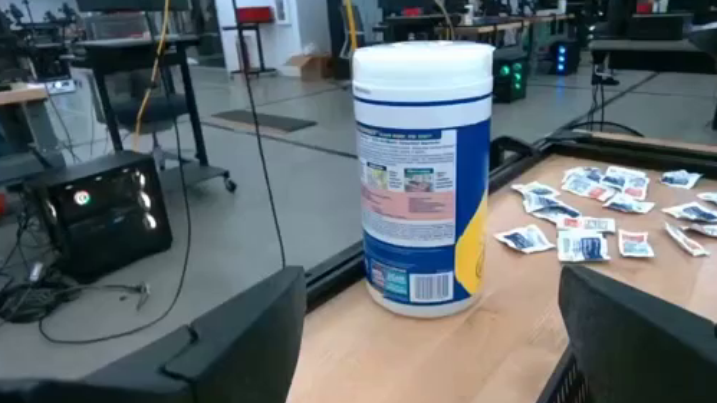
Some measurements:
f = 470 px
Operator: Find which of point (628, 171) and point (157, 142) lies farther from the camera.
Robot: point (157, 142)
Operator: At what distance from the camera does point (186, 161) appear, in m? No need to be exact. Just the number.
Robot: 2.8
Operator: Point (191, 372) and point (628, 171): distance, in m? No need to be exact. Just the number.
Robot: 0.7
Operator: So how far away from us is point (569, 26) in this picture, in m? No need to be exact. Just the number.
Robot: 4.2
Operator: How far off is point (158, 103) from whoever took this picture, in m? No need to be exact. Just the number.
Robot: 2.5
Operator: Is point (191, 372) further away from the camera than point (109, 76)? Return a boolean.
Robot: false
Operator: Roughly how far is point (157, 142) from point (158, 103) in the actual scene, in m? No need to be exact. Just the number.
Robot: 0.3
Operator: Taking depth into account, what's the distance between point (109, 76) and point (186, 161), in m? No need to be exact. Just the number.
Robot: 0.6
